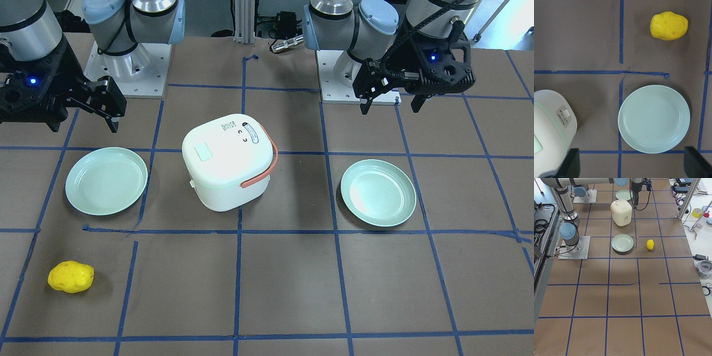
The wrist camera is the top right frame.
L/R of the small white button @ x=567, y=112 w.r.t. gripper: Left.
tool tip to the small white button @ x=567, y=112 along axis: 9.9 inches.
